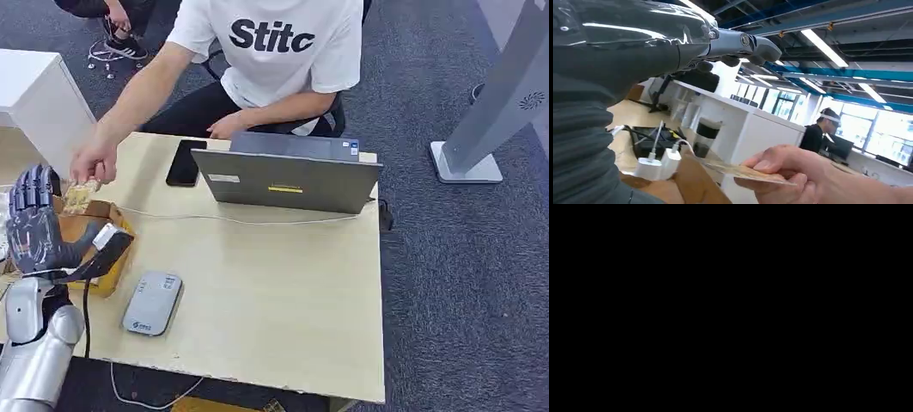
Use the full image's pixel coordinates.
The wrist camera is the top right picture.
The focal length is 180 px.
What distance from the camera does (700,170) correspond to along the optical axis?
256 mm

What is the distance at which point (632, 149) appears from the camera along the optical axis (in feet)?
1.823

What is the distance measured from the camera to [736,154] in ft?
1.377

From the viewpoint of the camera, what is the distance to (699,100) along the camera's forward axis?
1.140m

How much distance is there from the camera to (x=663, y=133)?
644mm
